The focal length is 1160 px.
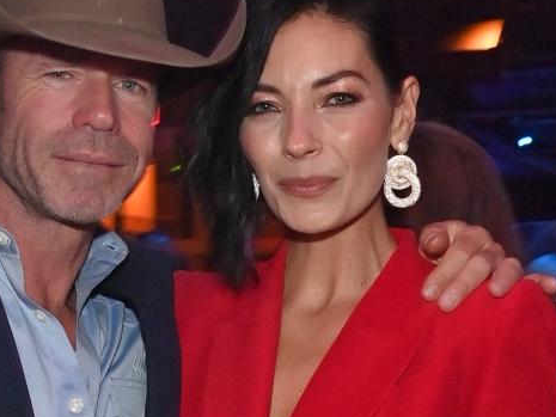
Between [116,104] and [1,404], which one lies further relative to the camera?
[116,104]

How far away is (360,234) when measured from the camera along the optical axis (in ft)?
6.28

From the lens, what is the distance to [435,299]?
5.68ft

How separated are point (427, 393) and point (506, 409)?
11 centimetres

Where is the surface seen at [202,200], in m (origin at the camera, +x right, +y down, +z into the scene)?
(-0.14, -0.02, 2.11)

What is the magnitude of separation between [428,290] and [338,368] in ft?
0.57

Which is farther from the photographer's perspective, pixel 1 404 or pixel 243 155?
pixel 243 155

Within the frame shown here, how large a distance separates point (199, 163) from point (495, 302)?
63 cm

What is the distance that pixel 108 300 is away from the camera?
192 centimetres

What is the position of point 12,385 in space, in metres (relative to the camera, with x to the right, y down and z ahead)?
(-0.35, 0.23, 1.49)

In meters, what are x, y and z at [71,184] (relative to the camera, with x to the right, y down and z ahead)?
(-0.31, -0.04, 1.71)

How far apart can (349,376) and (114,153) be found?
0.48 m

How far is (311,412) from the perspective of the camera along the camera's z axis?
1698mm

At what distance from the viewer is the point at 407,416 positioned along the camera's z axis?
164 cm

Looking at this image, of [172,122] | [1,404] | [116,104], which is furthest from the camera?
[172,122]

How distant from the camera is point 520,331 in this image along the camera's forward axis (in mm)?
1647

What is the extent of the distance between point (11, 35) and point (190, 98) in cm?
48

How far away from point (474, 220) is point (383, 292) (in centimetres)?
94

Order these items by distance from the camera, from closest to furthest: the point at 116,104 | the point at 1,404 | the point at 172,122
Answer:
1. the point at 1,404
2. the point at 116,104
3. the point at 172,122

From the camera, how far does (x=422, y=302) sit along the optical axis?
69.0 inches

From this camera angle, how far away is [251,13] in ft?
6.07

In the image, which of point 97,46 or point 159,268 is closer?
point 97,46

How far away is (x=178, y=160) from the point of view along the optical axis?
228 cm
